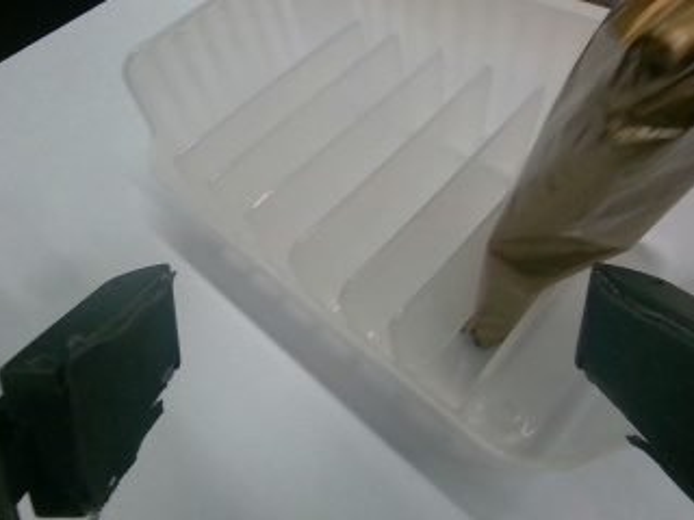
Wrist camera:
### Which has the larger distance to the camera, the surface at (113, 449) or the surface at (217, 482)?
the surface at (217, 482)

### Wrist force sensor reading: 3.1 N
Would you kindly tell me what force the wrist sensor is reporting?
The wrist force sensor is reporting 3.1 N.

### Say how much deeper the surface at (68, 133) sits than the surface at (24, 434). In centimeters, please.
26.9 cm

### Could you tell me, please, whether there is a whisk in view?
No, there is no whisk in view.

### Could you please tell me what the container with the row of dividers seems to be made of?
Translucent white plastic

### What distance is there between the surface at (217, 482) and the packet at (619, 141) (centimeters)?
18.6 cm

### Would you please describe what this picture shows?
A brown, shiny wrapped item is held upright in a translucent divided tray on a white surface, with two dark gripper fingers visible at the sides.

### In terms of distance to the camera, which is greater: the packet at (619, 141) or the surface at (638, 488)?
the surface at (638, 488)

